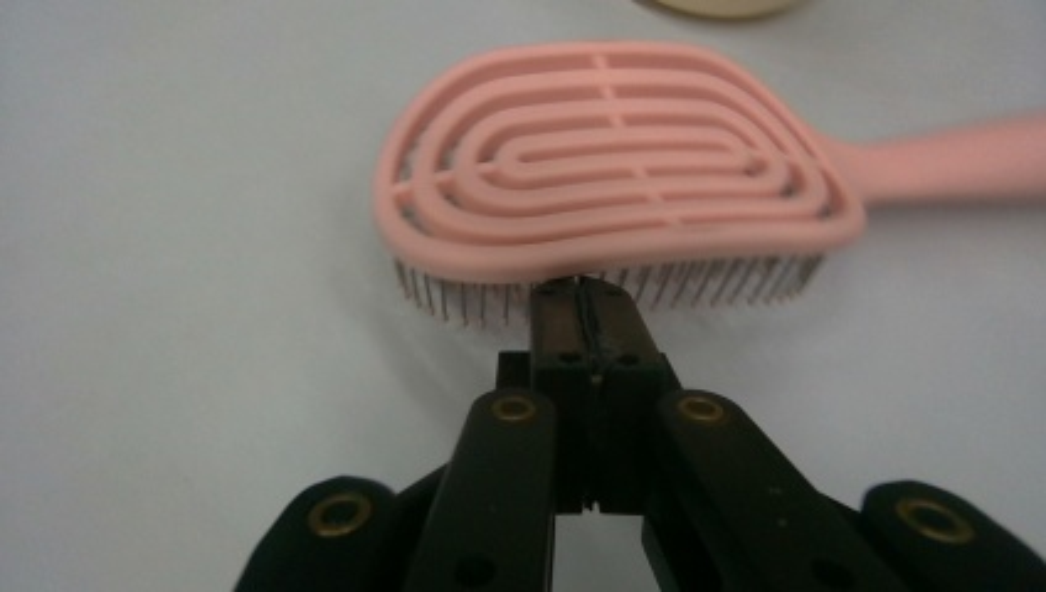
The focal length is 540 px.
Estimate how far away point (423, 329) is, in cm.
13.4
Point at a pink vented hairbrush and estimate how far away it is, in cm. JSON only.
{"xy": [613, 159], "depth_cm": 10.3}
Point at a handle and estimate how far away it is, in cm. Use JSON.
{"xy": [978, 164], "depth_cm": 15.7}
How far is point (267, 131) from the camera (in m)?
0.155
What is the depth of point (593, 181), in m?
0.101
